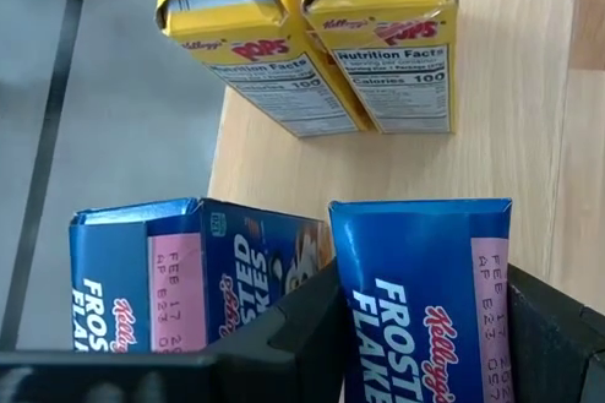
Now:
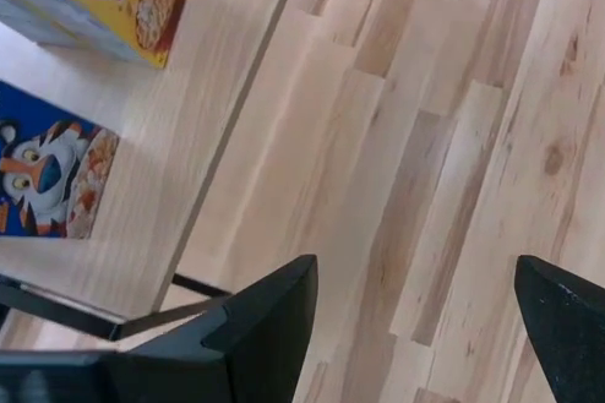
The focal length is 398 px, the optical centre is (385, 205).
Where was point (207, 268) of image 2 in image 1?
hidden
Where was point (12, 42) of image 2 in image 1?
[274, 144]
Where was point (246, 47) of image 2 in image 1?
[550, 78]
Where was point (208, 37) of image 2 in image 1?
[498, 78]
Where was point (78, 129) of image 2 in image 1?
hidden
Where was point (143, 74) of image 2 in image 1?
[432, 143]
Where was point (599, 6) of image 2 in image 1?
out of view
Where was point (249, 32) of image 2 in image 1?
[547, 59]
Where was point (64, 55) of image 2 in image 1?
[333, 145]
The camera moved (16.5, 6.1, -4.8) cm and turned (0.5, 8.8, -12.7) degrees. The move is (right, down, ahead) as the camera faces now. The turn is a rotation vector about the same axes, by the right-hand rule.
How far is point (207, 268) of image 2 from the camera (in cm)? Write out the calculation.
Match in image 1: hidden, so can't triangulate
Depth ≈ 39.9 cm
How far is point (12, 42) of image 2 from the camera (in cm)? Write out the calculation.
Match in image 1: (274, 144)
Lens distortion: small
Corrected for the turn = (274, 144) rotated by (-0.5, -8.8, 12.7) degrees = (222, 113)
Disparity in x = 222 − 12 = 210 px
Pixels from centre = 222 − 385 = -163 px
Depth = (focal length × move right − pixels from centre × move ahead) ÷ disparity = (398 × 16.5 − (-163) × (-4.8)) ÷ 210 = (6567 − 782.4) ÷ 210 = 5784.6 ÷ 210 = 27.5 cm
